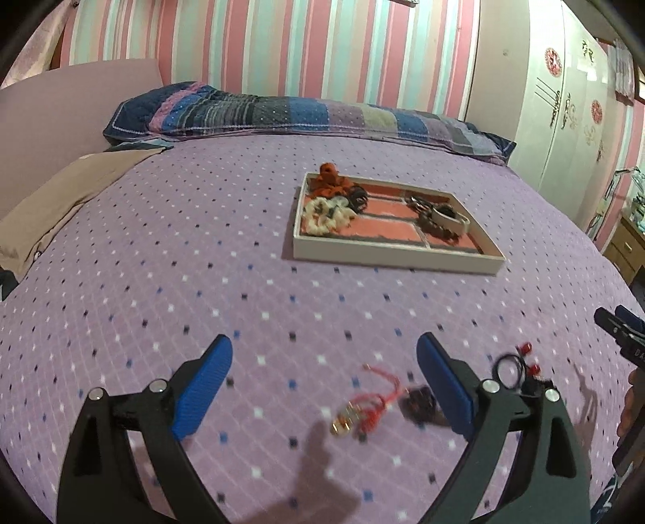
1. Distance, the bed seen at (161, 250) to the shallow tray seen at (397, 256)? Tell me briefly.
About 32.7 cm.
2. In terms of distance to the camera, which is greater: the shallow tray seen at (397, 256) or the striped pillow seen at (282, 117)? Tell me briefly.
It's the striped pillow.
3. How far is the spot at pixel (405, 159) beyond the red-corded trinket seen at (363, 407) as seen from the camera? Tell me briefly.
by 60.7 cm
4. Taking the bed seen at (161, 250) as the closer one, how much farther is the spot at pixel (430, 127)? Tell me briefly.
I'd say 70.5 cm.
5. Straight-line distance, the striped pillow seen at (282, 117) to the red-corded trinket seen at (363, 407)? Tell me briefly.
Best guess: 104.9 cm.
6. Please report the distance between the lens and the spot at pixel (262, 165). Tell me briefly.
Estimated at 59.4 cm.
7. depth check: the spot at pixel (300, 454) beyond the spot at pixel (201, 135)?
nope
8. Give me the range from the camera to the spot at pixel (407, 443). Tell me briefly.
Roughly 15.1 cm.
